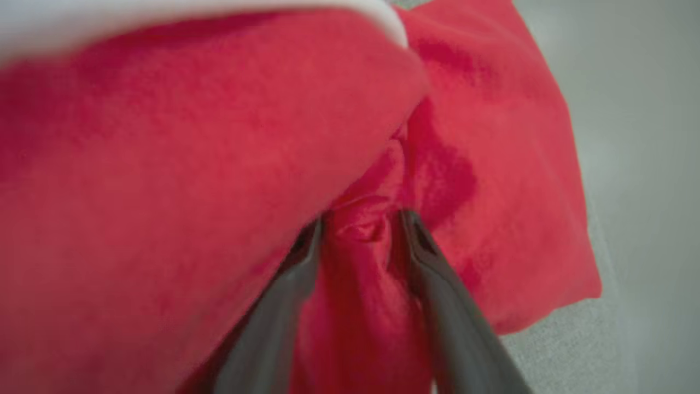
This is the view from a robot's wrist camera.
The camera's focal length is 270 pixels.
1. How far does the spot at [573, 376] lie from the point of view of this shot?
13.5 cm
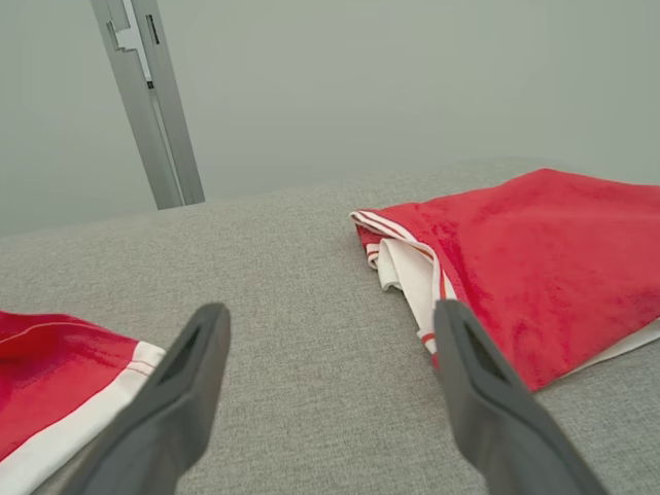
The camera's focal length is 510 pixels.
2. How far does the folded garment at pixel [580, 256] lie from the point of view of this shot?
27.9 cm
